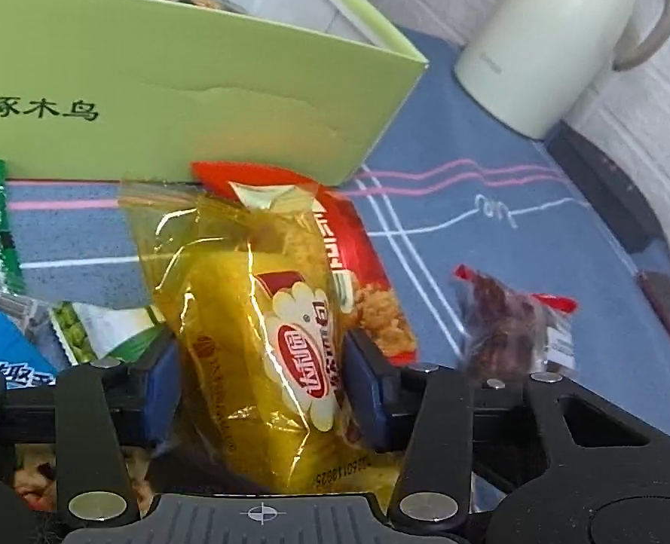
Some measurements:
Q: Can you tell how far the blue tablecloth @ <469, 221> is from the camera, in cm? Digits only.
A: 37.5
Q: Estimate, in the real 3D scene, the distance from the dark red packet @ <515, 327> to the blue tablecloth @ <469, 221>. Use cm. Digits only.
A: 12.4
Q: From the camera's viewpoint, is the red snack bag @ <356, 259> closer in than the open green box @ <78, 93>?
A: no
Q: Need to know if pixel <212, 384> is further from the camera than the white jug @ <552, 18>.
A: no
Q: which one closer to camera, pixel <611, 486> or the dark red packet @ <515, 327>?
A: pixel <611, 486>
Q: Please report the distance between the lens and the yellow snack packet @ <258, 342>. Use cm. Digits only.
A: 13.8
